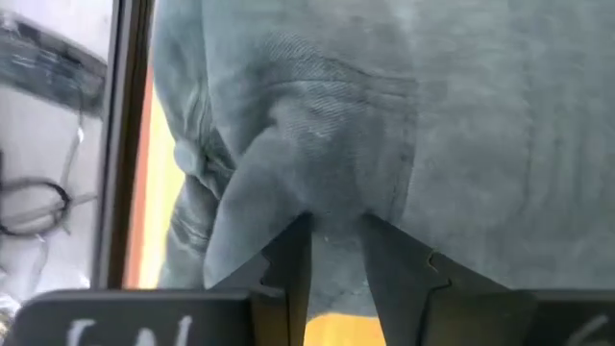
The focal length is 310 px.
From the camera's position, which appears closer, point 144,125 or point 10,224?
point 144,125

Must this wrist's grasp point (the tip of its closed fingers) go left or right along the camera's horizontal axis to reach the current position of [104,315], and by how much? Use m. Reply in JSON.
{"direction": "left", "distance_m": 0.033}

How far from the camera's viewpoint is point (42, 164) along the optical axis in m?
1.582

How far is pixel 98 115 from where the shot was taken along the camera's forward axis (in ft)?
4.162

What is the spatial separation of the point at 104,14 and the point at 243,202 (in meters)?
1.790

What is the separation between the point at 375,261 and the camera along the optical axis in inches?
3.49

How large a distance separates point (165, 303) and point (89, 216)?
1.814 metres

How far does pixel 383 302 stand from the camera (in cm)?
8.3

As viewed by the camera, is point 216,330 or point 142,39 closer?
point 216,330

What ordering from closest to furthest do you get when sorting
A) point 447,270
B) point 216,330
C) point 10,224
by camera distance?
1. point 216,330
2. point 447,270
3. point 10,224

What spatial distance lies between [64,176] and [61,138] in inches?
7.33

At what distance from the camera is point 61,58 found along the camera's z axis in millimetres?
936

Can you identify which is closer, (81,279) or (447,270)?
(447,270)

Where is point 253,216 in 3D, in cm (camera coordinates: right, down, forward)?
(-2.0, 1.4, 11.0)

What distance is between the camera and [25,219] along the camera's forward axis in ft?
5.167

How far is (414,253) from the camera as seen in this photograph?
0.074 meters

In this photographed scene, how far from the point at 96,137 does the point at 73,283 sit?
75.6 centimetres

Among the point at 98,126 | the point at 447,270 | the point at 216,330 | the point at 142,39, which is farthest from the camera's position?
the point at 98,126

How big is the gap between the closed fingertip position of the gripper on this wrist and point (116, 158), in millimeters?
222

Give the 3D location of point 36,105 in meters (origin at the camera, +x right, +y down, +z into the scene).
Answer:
(-1.407, -0.364, 1.580)

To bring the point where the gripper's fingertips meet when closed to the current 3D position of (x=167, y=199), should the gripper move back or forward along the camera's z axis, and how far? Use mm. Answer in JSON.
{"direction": "forward", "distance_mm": 141}

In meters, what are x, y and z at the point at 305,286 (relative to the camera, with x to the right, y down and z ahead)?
(-0.001, 0.030, 0.084)

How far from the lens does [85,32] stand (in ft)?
4.841

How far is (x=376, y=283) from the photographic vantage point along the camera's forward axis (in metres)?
0.089

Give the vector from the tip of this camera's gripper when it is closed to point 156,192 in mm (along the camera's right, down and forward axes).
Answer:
(-137, -6, 145)

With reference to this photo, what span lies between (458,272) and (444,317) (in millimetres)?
14

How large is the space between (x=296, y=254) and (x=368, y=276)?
0.105 feet
